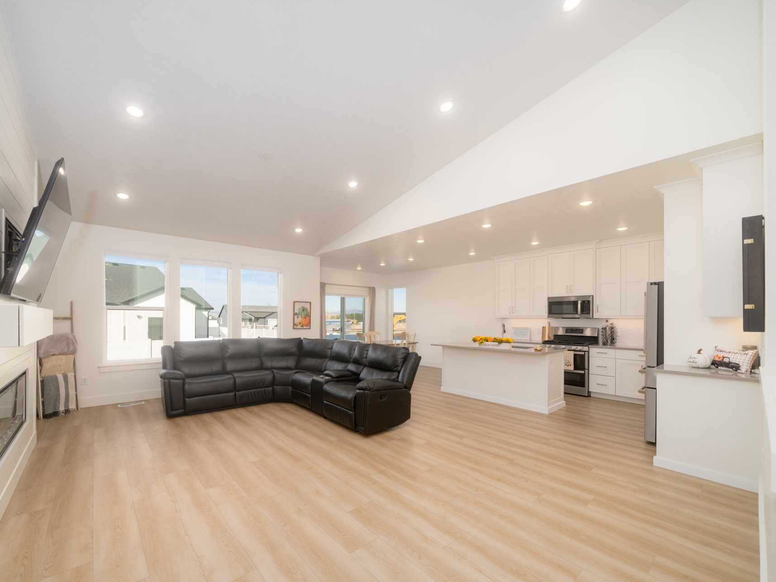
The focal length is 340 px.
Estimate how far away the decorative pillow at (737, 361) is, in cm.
283.6
